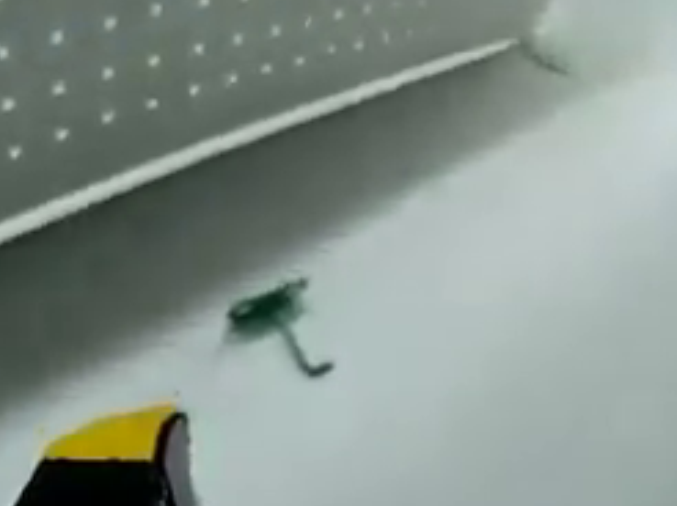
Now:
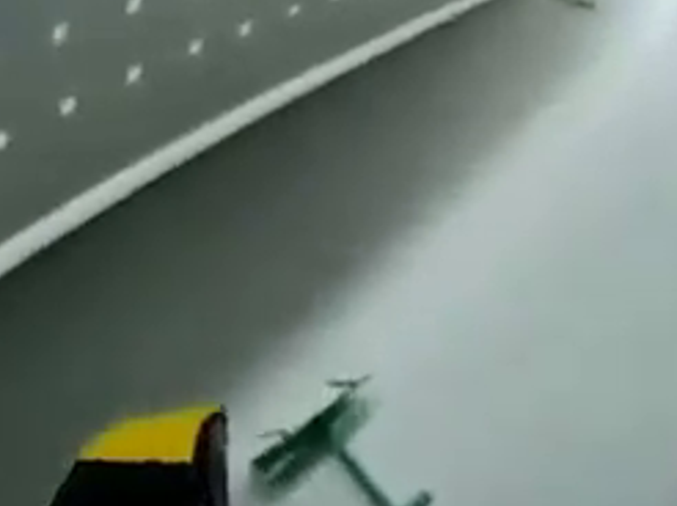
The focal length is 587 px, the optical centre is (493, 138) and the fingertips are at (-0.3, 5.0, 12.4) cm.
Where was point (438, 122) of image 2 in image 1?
[405, 151]
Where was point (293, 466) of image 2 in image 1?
[250, 333]
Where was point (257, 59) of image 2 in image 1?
[244, 99]
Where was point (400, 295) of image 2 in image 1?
[345, 250]
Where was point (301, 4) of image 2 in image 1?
[292, 59]
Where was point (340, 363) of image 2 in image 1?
[288, 274]
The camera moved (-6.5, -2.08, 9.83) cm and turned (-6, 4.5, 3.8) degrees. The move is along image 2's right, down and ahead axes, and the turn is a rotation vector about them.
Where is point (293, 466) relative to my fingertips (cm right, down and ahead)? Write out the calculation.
Match in image 1: (250, 333)
Lens distortion: too large to triangulate
Depth ≈ 13.8 cm
Right of the camera ≈ -5.6 cm
Down from the camera ≈ 9.1 cm
From the fingertips = (right, down, depth) − fingertips = (-5.6, 9.1, 13.8) − (-0.3, 5.0, 12.4) = (-5.3, 4.1, 1.4) cm
Would closing now pinch that exact spot? no
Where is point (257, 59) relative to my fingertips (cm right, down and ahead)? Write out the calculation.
Match in image 1: (244, 99)
Lens distortion: too large to triangulate
Depth ≈ 21.7 cm
Right of the camera ≈ -9.3 cm
Down from the camera ≈ -3.1 cm
From the fingertips = (right, down, depth) − fingertips = (-9.3, -3.1, 21.7) − (-0.3, 5.0, 12.4) = (-9.0, -8.1, 9.3) cm
Would closing now pinch that exact spot? no
